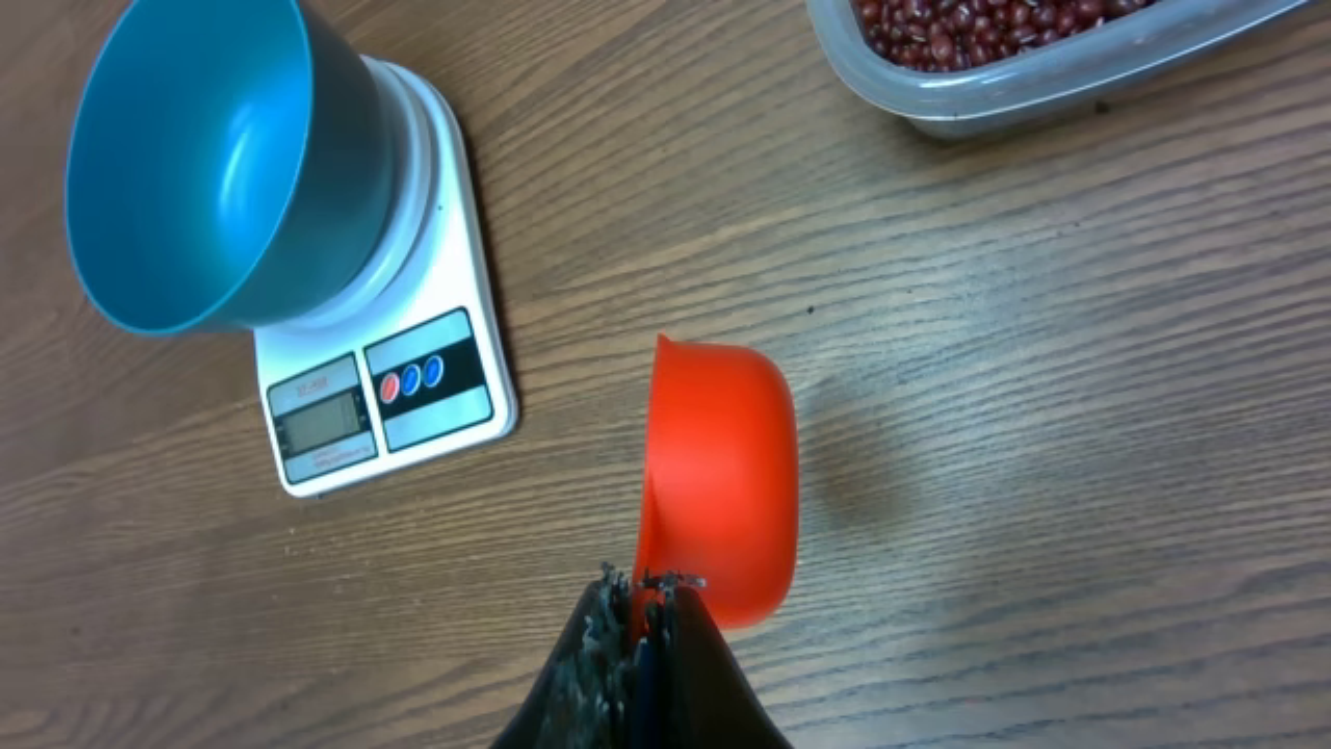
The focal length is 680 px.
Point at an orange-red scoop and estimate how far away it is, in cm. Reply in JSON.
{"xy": [718, 533], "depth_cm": 12.5}
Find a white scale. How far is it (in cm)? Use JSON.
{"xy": [385, 385], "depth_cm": 33.4}
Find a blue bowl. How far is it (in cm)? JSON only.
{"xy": [229, 177], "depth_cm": 36.1}
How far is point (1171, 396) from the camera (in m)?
0.221
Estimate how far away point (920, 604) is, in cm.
24.4
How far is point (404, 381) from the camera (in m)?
0.330
